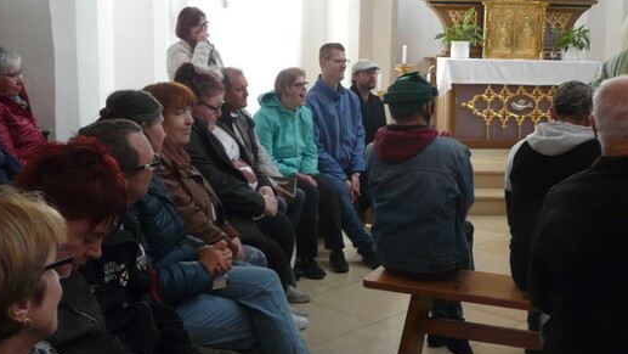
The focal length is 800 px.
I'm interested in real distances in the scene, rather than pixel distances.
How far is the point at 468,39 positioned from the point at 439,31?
1768mm

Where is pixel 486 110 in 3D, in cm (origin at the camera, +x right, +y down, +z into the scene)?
(170, -66, 781)

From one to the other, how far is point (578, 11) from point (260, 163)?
18.5 feet

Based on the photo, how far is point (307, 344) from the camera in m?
3.79

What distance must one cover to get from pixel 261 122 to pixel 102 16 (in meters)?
3.02

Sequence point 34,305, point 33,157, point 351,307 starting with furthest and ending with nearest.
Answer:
point 351,307
point 33,157
point 34,305

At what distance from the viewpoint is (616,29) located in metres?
9.49

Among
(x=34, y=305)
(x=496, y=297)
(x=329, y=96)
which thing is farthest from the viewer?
(x=329, y=96)

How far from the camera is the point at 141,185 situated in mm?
2316

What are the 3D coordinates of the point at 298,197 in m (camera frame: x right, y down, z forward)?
(-0.09, 0.12, 4.78)

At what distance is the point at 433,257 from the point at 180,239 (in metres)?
1.01

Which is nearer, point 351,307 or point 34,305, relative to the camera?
point 34,305

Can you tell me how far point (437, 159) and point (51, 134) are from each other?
10.6 ft

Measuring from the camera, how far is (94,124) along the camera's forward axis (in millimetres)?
2386

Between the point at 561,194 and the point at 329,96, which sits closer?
the point at 561,194

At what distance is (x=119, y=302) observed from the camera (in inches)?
85.8

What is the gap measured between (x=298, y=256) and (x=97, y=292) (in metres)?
2.77

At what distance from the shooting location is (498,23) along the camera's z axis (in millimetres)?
8582

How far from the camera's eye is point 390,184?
10.6 feet

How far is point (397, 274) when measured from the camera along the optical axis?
10.9 ft

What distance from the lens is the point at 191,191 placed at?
10.6 feet

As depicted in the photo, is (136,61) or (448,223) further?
(136,61)

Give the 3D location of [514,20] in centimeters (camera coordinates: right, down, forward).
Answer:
(219, -171, 857)
